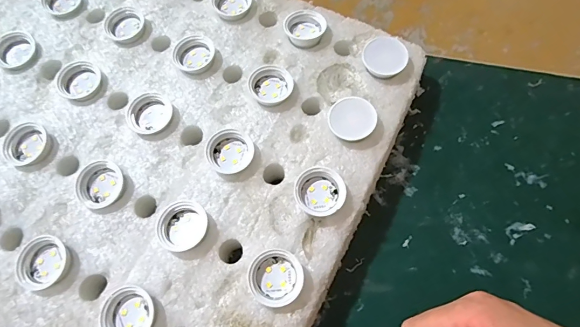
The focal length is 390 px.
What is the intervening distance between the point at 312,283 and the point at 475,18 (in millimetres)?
1384

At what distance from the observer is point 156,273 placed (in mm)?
256

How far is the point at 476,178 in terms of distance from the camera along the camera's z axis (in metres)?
0.309

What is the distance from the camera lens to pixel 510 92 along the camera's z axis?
1.100 ft

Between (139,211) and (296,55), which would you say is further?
(296,55)

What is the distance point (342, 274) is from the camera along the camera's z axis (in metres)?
0.286

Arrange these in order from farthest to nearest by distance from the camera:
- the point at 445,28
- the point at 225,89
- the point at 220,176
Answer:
the point at 445,28
the point at 225,89
the point at 220,176

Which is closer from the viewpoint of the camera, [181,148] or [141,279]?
[141,279]

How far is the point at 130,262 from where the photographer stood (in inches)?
10.27

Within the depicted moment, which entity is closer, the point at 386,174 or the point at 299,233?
the point at 299,233

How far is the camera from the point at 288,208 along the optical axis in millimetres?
270

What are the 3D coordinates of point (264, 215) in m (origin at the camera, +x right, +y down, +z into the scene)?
(-0.017, 0.036, 0.269)

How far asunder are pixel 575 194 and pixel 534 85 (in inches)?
3.91

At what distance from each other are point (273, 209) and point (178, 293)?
0.269ft

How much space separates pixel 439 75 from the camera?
1.136 feet

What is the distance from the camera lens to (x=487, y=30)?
52.43 inches

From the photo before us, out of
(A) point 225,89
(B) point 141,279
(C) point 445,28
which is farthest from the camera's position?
(C) point 445,28

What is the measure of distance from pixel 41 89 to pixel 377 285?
0.307 m

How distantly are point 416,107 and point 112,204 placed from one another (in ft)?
0.829

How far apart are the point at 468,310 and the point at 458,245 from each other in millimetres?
80

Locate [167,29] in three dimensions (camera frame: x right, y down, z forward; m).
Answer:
(-0.105, -0.115, 0.337)

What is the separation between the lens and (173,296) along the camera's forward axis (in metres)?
0.251

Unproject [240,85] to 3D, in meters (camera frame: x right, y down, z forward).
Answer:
(-0.040, -0.062, 0.312)
